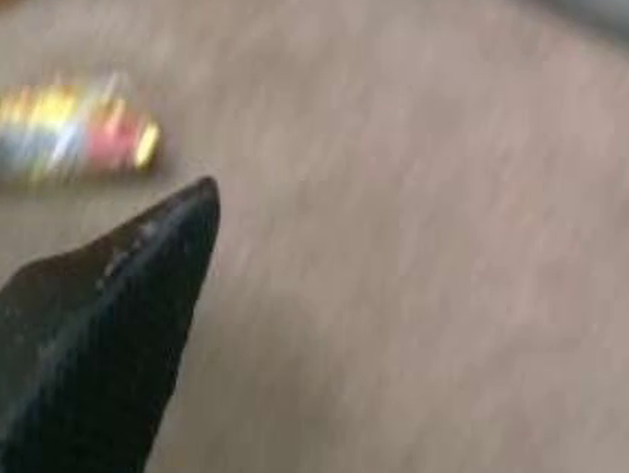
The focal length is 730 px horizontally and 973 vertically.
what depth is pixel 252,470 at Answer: 38.4 cm, roughly.
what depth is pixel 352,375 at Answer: 41.4 cm, roughly.
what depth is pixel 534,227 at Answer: 47.4 cm, roughly.
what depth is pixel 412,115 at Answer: 55.5 cm, roughly.
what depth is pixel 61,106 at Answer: 53.5 cm, roughly.
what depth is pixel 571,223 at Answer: 47.4 cm, roughly.
